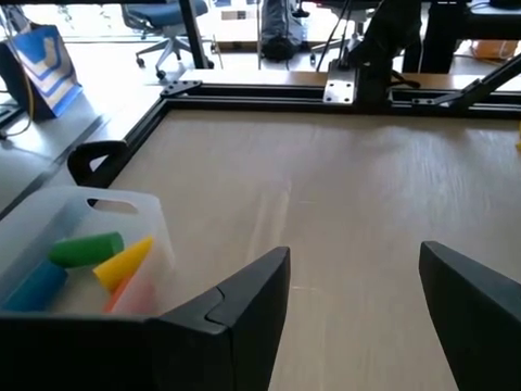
From this photo, how wide is the green cylinder at [87, 250]? 2.8 cm
